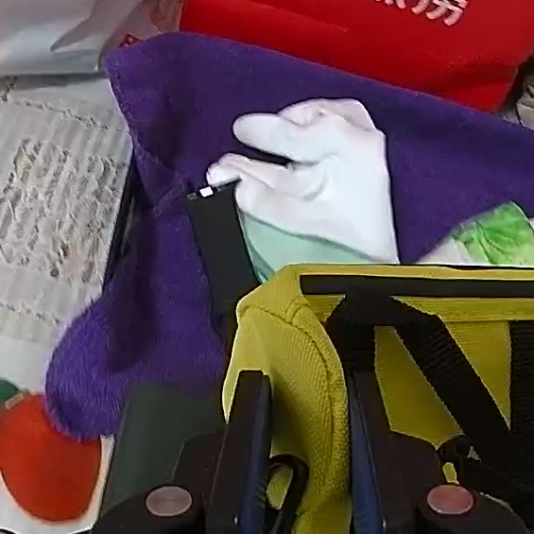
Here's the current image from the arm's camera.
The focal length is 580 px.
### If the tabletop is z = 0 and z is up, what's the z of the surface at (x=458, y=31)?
7.5 cm

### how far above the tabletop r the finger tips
11.2 cm

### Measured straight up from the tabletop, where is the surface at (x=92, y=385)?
3.3 cm

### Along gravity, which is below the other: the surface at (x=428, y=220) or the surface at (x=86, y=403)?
the surface at (x=428, y=220)

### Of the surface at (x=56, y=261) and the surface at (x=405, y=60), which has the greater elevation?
the surface at (x=405, y=60)

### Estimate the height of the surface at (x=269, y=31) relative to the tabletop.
3.3 cm

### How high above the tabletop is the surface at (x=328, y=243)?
2.8 cm

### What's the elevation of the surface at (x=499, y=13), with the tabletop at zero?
9.6 cm

